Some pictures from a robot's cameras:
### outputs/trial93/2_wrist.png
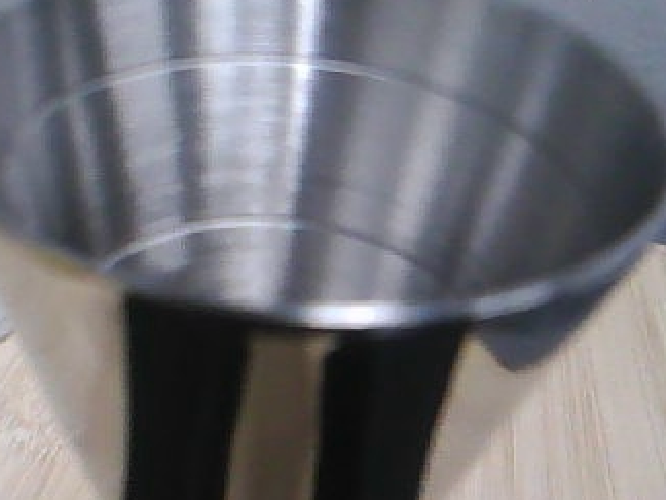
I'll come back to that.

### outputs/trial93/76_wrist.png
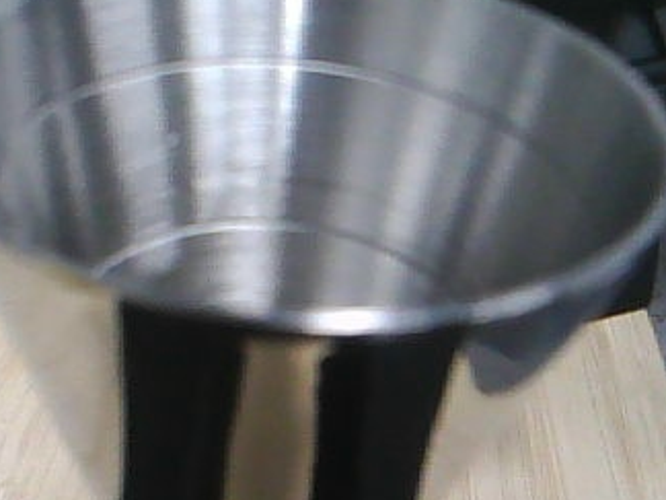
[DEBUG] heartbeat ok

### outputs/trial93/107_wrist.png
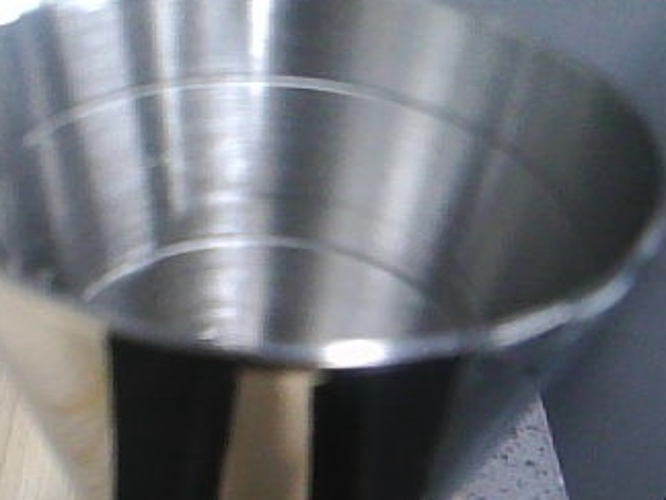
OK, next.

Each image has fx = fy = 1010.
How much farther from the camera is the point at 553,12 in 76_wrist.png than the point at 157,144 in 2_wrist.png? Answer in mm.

165 mm

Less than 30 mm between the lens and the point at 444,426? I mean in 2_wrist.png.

no

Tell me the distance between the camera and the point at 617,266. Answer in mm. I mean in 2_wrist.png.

77 mm

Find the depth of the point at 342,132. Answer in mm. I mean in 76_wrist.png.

115 mm

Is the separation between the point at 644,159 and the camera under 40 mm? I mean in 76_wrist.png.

no

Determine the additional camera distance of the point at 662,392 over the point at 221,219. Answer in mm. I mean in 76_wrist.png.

171 mm

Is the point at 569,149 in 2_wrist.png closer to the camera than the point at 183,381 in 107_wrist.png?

no

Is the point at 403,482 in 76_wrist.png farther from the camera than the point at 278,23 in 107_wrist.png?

no

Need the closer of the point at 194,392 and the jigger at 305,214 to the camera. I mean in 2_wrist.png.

the point at 194,392

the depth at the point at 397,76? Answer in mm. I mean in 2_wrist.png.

107 mm

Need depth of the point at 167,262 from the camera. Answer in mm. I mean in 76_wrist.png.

116 mm

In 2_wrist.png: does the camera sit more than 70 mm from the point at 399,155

yes

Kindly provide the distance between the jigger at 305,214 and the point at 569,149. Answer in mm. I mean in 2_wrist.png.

31 mm

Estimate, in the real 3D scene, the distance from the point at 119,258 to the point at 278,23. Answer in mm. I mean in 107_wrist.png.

33 mm

